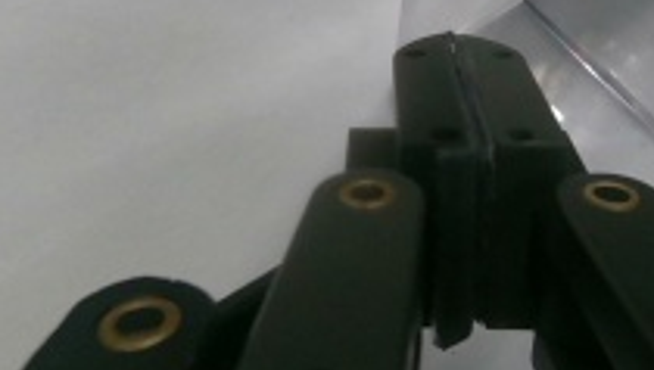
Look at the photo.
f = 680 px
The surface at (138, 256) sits 127 mm from the camera.
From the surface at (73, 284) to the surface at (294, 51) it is 62 mm.
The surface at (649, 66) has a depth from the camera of 142 mm.
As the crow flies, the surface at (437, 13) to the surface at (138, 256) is 80 mm.
